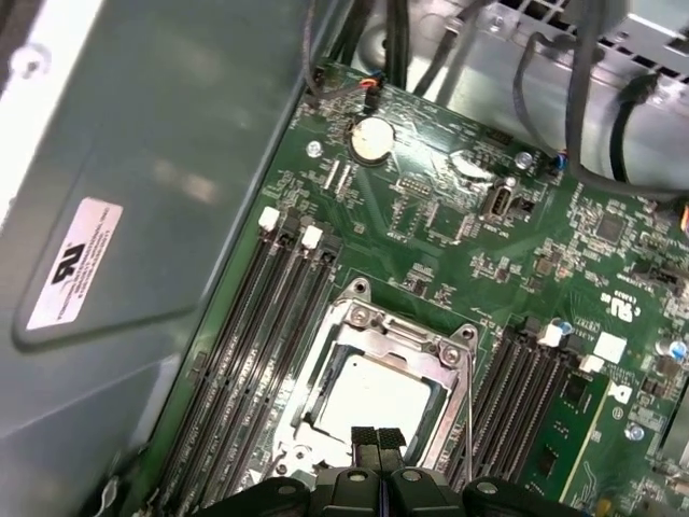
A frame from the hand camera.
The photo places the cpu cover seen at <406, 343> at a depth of 0.197 meters.
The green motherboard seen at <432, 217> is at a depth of 0.205 meters.
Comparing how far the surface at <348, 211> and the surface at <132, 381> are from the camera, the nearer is the surface at <132, 381>.
